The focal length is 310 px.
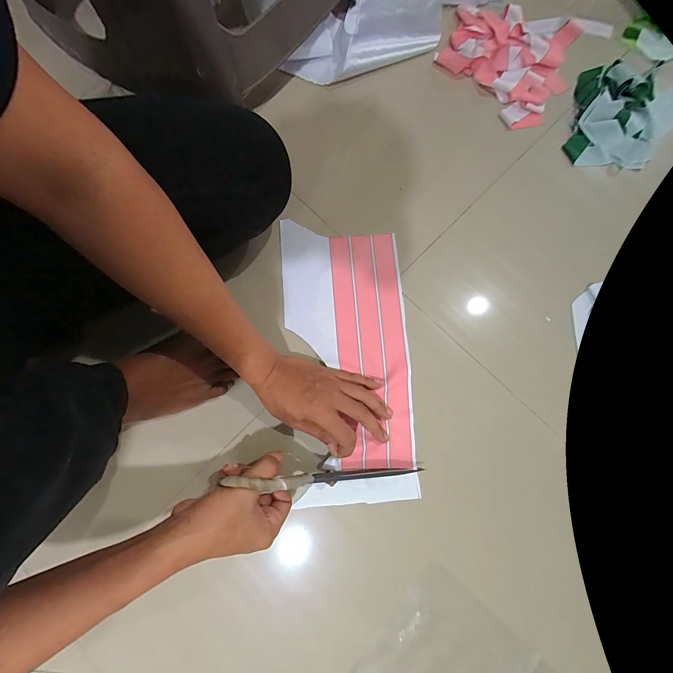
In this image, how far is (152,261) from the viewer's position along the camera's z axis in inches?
10.32

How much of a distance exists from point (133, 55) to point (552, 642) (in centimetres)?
89.1

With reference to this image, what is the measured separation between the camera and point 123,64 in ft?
1.38

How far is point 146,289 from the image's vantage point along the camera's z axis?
0.28 meters

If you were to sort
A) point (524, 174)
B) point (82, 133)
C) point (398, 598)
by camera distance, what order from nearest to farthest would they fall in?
point (82, 133) → point (398, 598) → point (524, 174)

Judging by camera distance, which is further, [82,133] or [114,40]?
[114,40]

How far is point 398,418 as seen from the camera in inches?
16.80

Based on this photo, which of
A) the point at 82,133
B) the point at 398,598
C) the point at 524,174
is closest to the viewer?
the point at 82,133

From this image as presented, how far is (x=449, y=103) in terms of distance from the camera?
0.55 metres

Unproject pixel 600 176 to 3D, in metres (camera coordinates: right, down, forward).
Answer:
(0.415, -0.251, 0.500)

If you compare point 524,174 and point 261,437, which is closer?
point 261,437

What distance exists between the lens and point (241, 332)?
0.34 metres

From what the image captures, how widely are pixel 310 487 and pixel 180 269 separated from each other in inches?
12.00

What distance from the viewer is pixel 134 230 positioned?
0.802ft

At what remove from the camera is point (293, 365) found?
407 millimetres

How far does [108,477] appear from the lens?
406 mm

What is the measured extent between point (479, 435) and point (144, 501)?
450mm

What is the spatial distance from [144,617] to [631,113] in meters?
0.99

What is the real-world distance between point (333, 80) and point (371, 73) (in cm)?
7.1

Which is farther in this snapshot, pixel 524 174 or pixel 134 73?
pixel 524 174

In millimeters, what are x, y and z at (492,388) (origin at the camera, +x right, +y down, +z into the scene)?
(213, 72, 433)

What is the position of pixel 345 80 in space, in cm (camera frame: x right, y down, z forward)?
(1.6, -44.4, 54.8)

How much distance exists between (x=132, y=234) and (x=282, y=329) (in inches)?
9.16
